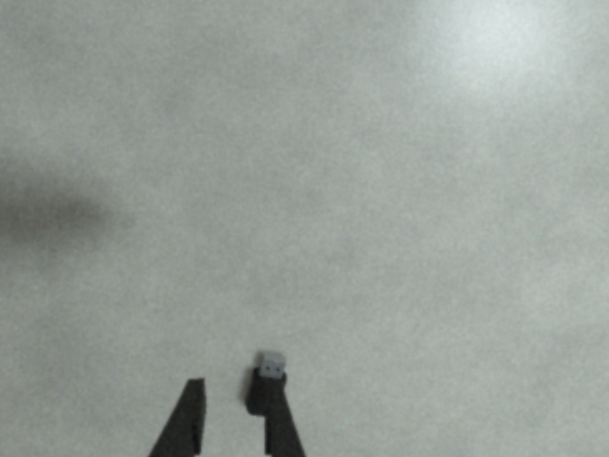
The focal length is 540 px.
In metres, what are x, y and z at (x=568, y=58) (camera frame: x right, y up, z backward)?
(0.103, 0.067, -0.218)

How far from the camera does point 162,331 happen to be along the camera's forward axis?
0.274 meters

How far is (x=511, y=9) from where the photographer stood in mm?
207

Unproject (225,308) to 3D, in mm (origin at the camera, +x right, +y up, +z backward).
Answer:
(-40, -40, -269)

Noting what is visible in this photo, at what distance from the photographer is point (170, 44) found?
20.3 centimetres

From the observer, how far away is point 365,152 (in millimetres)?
232

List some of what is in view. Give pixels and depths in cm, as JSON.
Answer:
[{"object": "plug", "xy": [255, 386], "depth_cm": 28.4}]

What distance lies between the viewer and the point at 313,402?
30.5 centimetres

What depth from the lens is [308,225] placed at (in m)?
0.248

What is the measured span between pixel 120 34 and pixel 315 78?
7.7 centimetres

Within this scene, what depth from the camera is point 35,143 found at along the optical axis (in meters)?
0.219

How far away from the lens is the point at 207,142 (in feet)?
0.736
